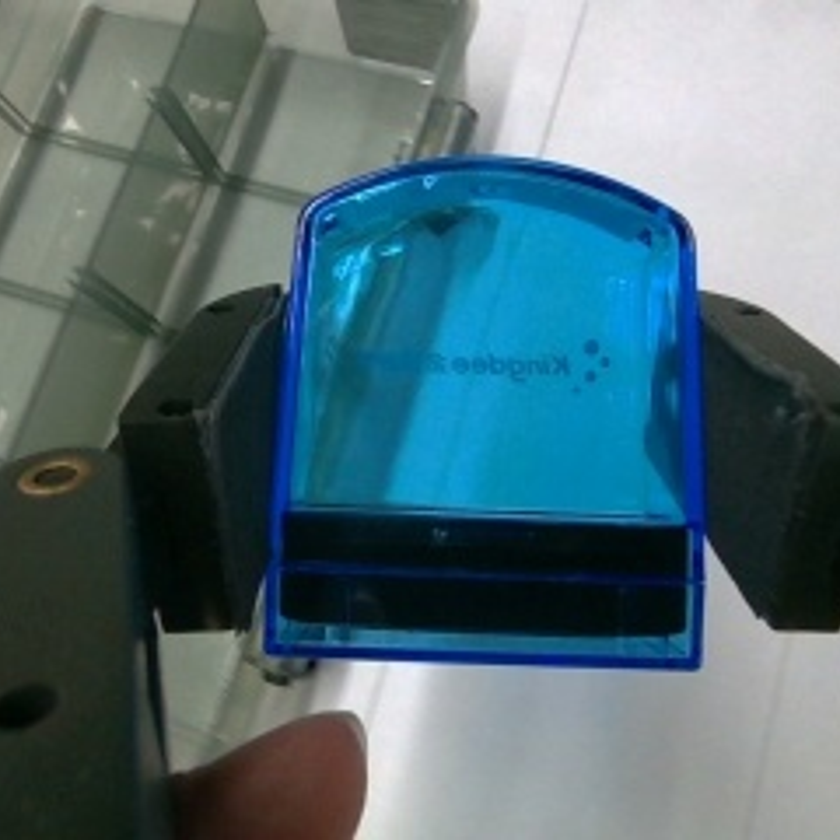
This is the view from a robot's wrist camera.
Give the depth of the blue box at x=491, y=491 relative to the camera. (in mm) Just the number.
89
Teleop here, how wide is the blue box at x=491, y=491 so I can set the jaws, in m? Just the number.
0.050
